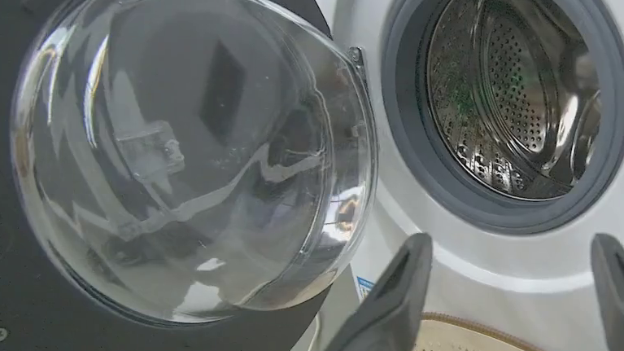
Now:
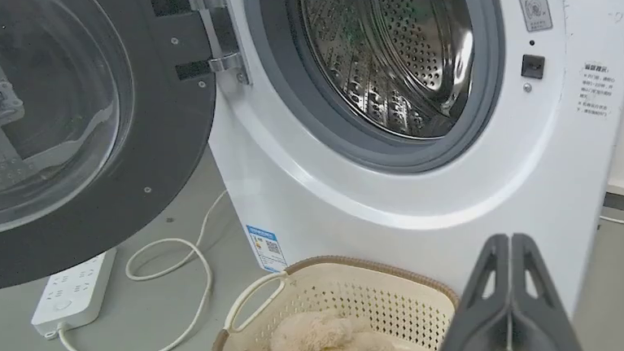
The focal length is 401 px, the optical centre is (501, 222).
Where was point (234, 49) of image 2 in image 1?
[367, 117]
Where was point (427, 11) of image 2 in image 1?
[534, 79]
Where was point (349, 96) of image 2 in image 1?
[459, 158]
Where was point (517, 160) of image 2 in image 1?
out of view
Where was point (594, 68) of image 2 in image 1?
out of view
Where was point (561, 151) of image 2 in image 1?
out of view
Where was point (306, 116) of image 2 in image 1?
[424, 178]
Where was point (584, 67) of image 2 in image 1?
out of view
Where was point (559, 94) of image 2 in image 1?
out of view
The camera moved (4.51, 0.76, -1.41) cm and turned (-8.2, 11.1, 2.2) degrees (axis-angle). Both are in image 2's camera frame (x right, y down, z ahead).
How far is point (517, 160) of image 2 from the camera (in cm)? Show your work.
Same point in image 1: out of view, so can't triangulate
Depth by eye ≈ 47.1 cm
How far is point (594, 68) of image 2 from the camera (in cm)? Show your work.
Same point in image 1: out of view, so can't triangulate
Depth by eye ≈ 36.9 cm
